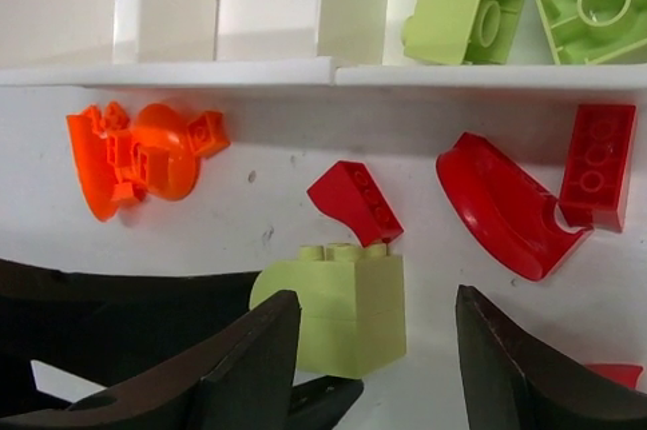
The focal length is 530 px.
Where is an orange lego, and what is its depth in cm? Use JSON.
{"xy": [127, 160], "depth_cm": 24.8}
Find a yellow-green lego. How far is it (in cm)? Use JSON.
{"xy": [349, 286], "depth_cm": 17.0}
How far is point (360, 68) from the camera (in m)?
0.129
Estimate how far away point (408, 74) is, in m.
0.123
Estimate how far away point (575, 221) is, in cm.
15.4
